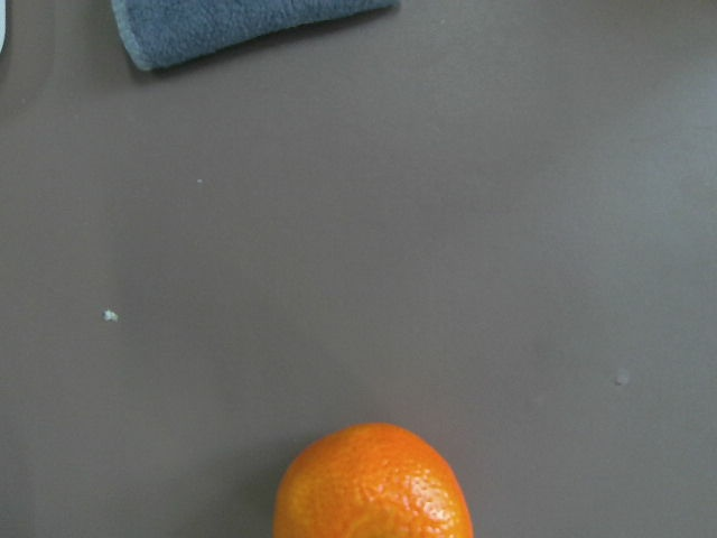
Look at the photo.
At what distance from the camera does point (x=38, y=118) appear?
~0.239 metres

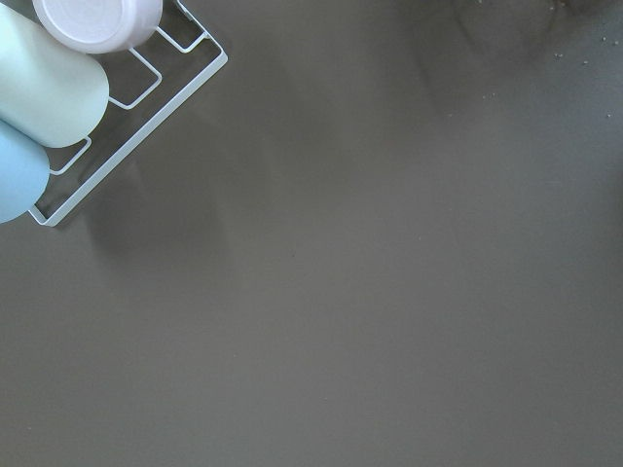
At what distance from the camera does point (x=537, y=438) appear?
~0.353 metres

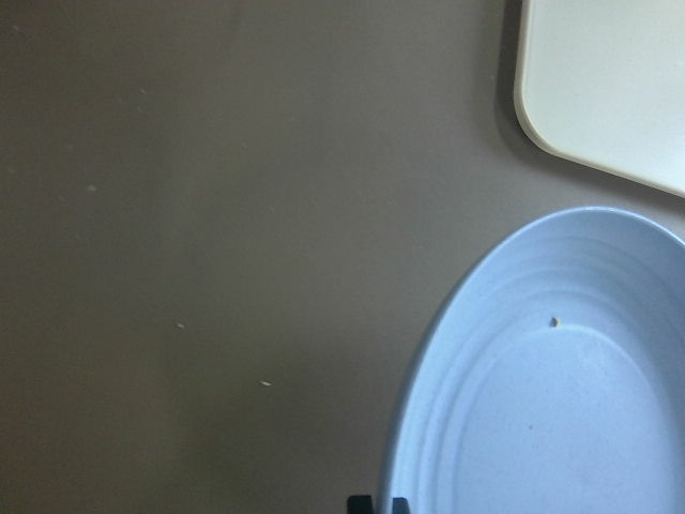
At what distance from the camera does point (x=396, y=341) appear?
~0.255 metres

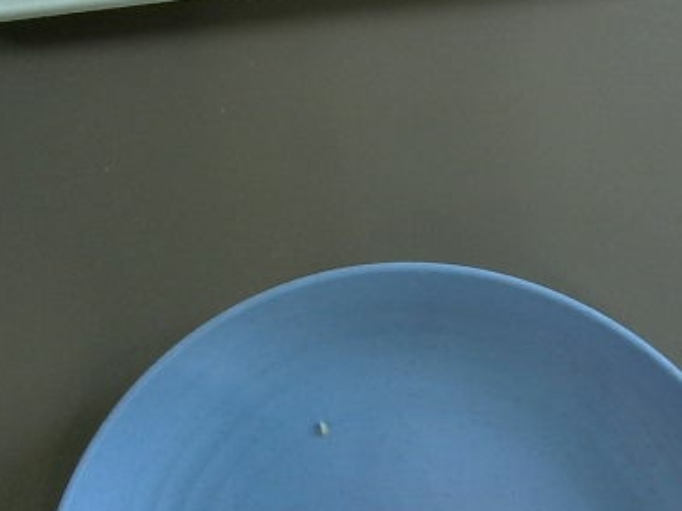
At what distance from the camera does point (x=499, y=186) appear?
~0.276 metres

